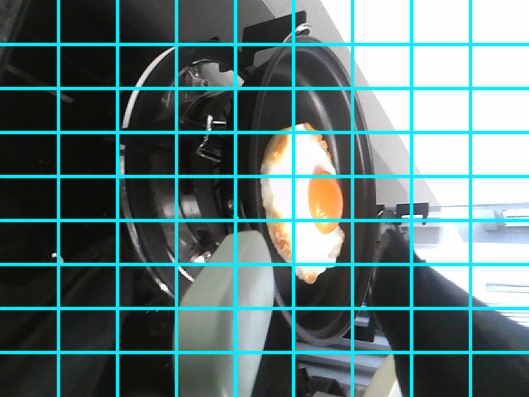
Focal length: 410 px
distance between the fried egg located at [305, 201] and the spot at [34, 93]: 0.146 meters
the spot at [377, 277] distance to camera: 0.105 meters
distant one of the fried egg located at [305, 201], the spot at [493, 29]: The spot at [493, 29]
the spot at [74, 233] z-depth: 0.189 meters
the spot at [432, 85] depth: 0.631 meters
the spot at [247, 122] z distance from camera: 0.173 meters
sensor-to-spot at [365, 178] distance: 0.303 meters
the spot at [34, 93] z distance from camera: 0.178 meters
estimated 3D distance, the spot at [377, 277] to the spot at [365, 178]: 0.205 meters
